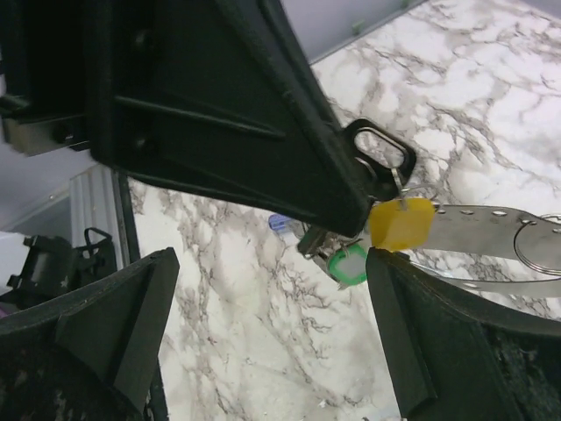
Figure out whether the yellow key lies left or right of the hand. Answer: Right.
